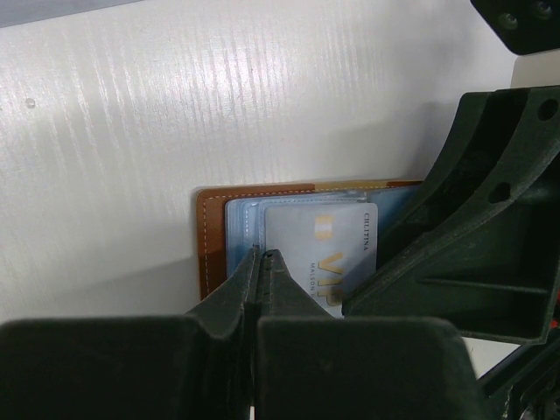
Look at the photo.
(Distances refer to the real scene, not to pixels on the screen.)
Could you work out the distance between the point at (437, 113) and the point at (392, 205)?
around 7.3 cm
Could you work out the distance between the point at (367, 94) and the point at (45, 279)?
around 16.4 cm
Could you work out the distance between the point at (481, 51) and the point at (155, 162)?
around 21.2 cm
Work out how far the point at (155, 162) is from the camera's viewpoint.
around 13.2 cm
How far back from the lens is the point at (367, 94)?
around 17.7 cm
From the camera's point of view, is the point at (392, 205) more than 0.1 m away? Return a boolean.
true
